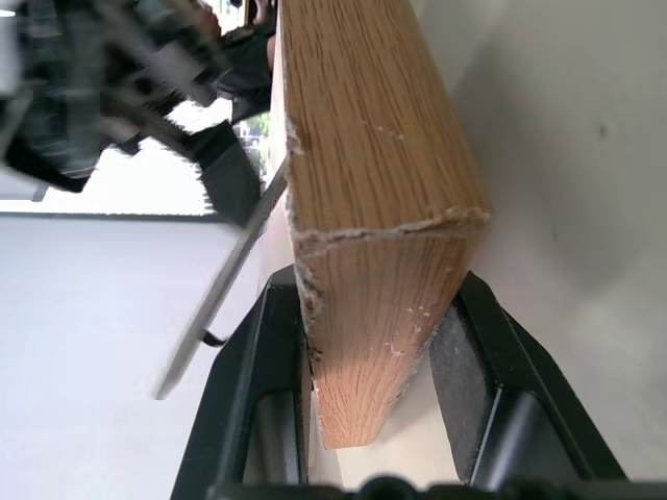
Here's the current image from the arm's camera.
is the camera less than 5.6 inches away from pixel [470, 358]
yes

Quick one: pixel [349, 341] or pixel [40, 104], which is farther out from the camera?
pixel [40, 104]

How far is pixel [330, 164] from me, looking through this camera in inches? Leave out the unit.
2.6

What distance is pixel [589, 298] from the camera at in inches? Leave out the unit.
2.9

